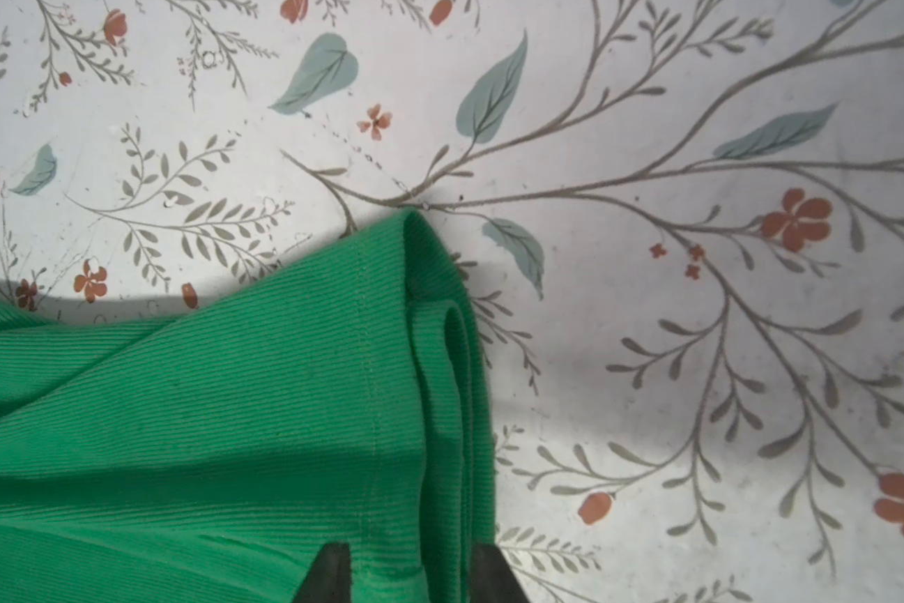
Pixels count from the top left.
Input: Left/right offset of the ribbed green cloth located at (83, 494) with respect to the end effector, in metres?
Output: About 0.125 m to the left.
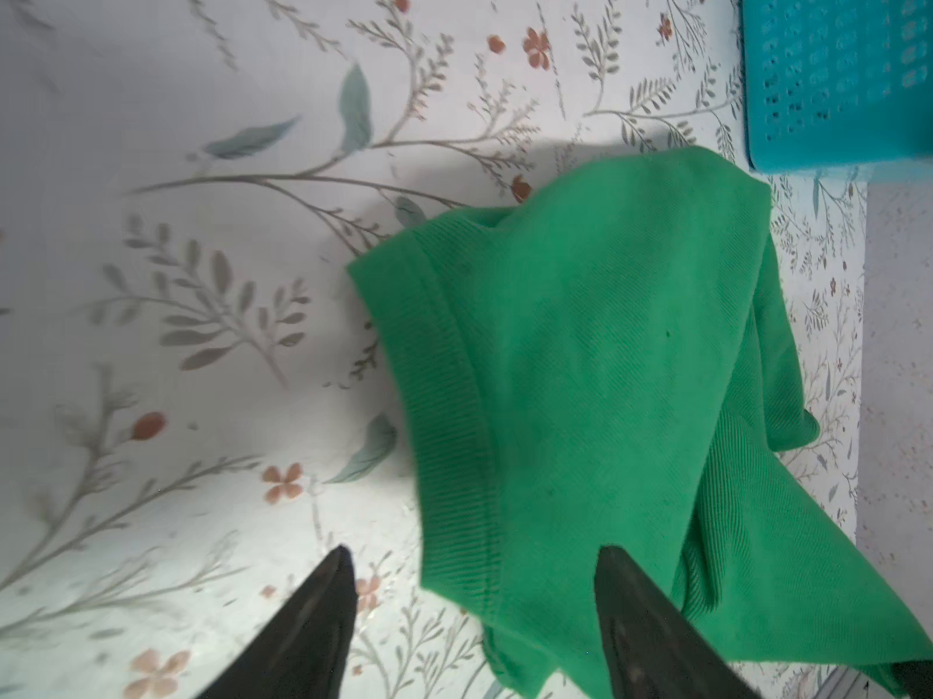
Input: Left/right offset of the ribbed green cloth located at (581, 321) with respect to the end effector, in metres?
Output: About 0.036 m to the right.
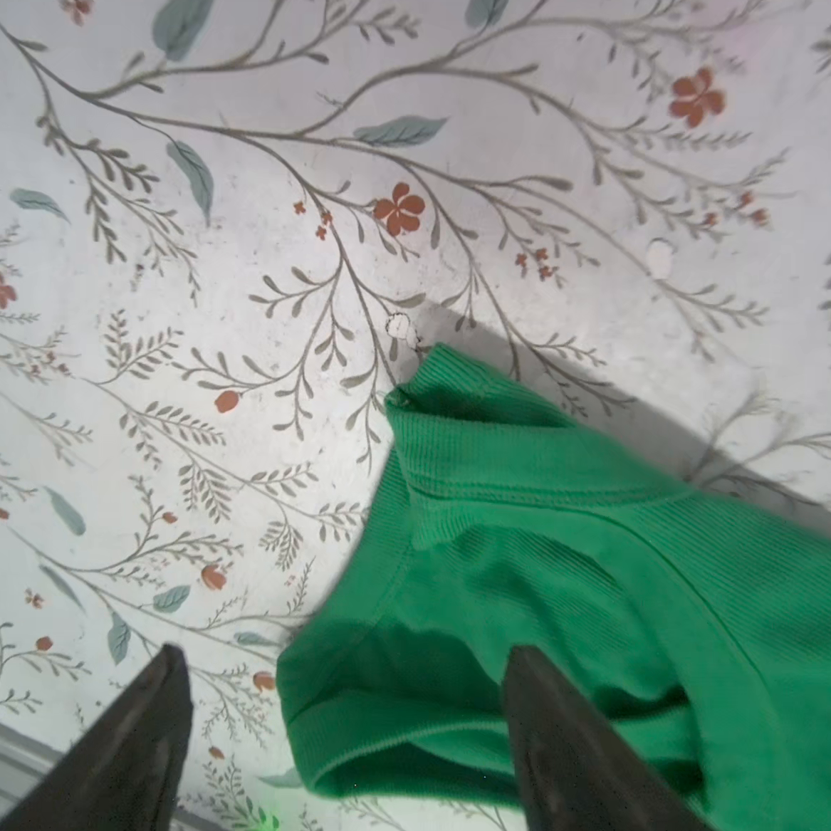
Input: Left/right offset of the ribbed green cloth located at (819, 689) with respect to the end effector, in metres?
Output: About 0.166 m to the right.
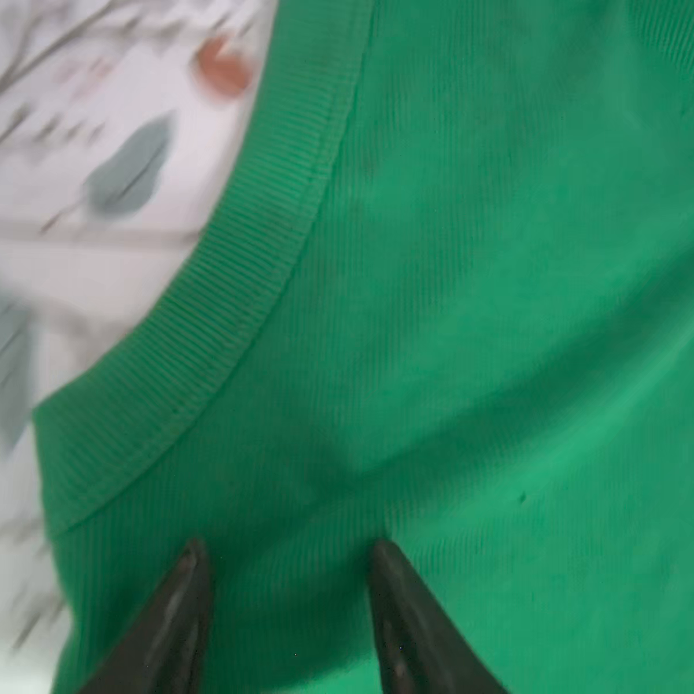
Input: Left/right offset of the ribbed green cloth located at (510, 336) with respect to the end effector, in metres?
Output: About 0.060 m to the right.
